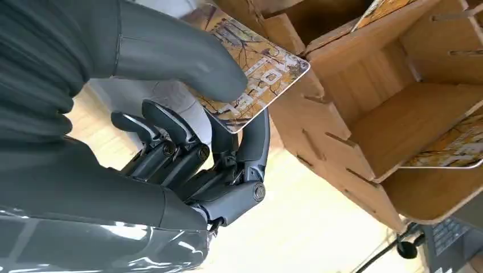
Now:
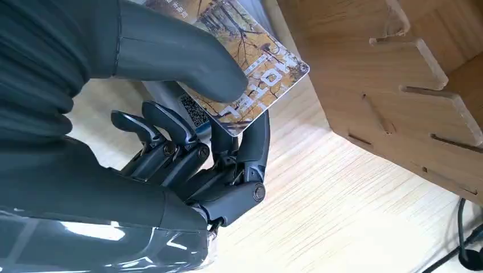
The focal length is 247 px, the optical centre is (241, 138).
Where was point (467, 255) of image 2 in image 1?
[403, 246]
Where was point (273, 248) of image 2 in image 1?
[237, 250]
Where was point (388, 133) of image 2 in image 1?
[321, 161]
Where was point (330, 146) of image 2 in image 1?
[285, 161]
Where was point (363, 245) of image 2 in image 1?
[317, 244]
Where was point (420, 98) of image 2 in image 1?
[336, 142]
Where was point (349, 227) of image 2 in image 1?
[304, 229]
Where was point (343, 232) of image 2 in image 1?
[299, 233]
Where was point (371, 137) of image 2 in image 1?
[311, 161]
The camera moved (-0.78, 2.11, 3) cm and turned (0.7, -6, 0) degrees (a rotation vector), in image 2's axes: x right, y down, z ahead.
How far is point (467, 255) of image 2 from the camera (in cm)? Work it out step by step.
Same point in image 1: (403, 246)
Lens distortion: small
Corrected for the turn = (403, 246) rotated by (-0.7, 6, 0) degrees = (444, 258)
Parallax in x = 444 − 467 = -23 px
Pixels from centre = 444 − 241 = 203 px
Depth = (focal length × move right − pixels from centre × move ahead) / parallax = (247 × (-0.78) − 203 × 3) / (-23) = (-192.66 − 609) / (-23) = -801.66 / (-23) = 34.9 cm
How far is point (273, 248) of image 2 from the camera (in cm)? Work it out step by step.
Same point in image 1: (237, 250)
Lens distortion: small
Corrected for the turn = (237, 250) rotated by (-0.7, 6, 0) degrees = (263, 254)
Parallax in x = 263 − 273 = -10 px
Pixels from centre = 263 − 241 = 22 px
Depth = (focal length × move right − pixels from centre × move ahead) / parallax = (247 × (-0.78) − 22 × 3) / (-10) = (-192.66 − 66) / (-10) = -258.66 / (-10) = 25.9 cm
